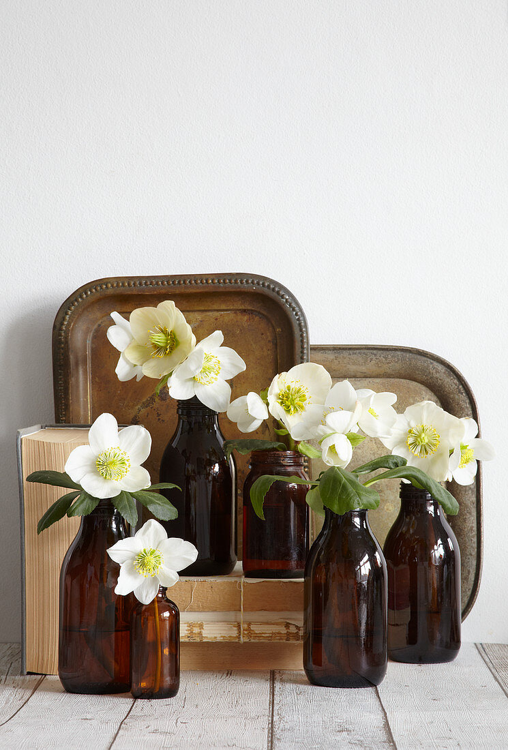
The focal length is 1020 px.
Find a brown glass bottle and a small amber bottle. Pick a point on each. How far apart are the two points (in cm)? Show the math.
Brown glass bottle: at (95, 609), depth ≈ 80.4 cm
Small amber bottle: at (155, 649), depth ≈ 78.0 cm
Gap in the image plane ≈ 5.5 cm
Depth gap = 80.4 - 78.0 = 2.4 cm
Total distance = √(gap in the image plane² + depth gap²) = √(5.5² + 2.4²) = 6.0 cm
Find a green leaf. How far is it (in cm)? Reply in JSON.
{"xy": [423, 485], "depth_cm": 81.7}
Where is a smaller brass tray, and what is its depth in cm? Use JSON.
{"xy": [412, 390], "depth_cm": 97.5}
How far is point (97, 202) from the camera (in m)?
1.010
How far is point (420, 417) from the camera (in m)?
0.846
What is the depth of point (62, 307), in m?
0.968
